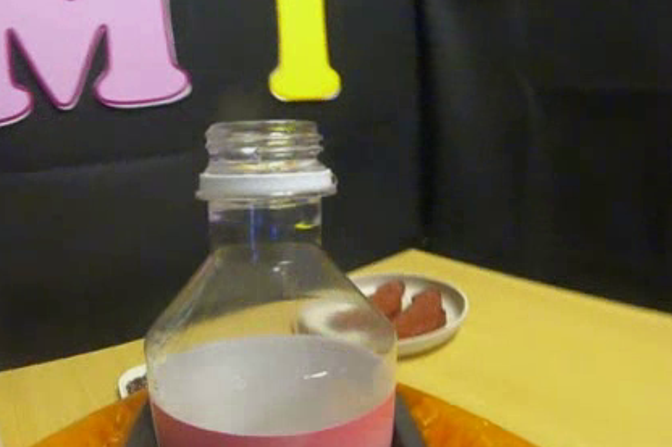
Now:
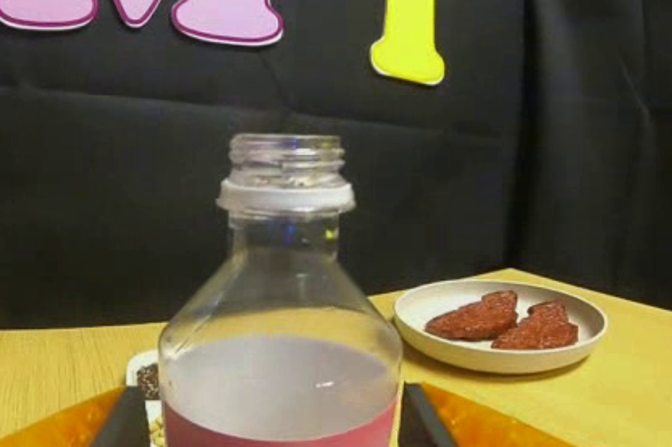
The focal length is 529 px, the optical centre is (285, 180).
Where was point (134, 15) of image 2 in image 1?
[64, 99]
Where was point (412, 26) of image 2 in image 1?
[306, 50]
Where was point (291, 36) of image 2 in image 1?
[198, 86]
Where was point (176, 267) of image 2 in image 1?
[146, 291]
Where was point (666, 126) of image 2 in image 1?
[555, 108]
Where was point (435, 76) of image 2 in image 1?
[331, 91]
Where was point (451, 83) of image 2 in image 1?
[347, 93]
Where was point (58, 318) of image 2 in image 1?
[55, 347]
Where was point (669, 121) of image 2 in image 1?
[558, 103]
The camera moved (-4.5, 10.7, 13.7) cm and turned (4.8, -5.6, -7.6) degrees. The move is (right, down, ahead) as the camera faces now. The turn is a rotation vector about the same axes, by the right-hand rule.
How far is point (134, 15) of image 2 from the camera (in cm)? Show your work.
Match in image 1: (64, 99)
Lens distortion: too large to triangulate
Depth by eye: about 53.8 cm
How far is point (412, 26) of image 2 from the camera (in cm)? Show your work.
Match in image 1: (306, 50)
Lens distortion: too large to triangulate
Depth by eye: about 78.2 cm
